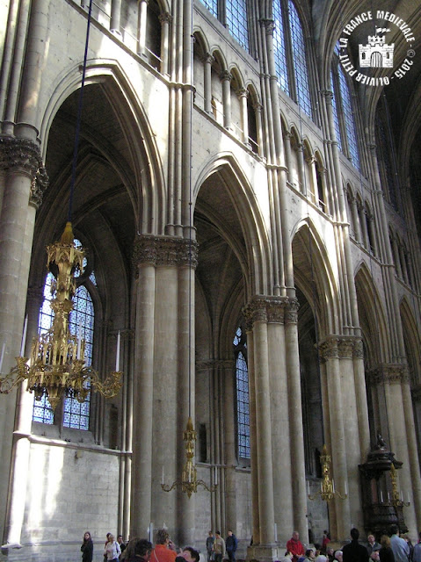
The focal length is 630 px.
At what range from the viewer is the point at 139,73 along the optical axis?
595 inches

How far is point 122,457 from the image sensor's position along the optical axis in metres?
19.9

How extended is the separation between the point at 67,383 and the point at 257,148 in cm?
1411

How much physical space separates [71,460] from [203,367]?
868 centimetres

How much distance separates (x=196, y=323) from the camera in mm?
26375

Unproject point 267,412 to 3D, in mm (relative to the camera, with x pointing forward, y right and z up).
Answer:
(16844, 1519, -3493)

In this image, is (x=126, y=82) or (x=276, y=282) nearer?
(x=126, y=82)

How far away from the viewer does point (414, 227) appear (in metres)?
33.9

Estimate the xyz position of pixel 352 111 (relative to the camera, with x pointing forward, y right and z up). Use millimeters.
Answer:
(30016, 6745, 8056)

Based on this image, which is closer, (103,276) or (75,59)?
(75,59)

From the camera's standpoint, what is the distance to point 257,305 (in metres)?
18.0

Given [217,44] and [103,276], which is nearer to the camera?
[217,44]

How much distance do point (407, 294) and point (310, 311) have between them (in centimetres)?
485

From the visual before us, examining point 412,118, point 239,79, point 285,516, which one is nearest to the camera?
point 285,516

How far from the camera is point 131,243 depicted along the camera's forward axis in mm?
22938

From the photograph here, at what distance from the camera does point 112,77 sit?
14.4 metres

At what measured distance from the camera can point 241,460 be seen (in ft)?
84.0

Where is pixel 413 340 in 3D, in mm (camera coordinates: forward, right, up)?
(31250, 10013, -2926)

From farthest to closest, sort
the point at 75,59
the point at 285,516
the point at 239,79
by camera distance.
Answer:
the point at 239,79, the point at 285,516, the point at 75,59

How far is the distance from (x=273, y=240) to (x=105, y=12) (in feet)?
26.0

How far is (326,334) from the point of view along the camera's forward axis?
74.3ft

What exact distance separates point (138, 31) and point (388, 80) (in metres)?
19.6

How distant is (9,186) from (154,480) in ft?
20.7
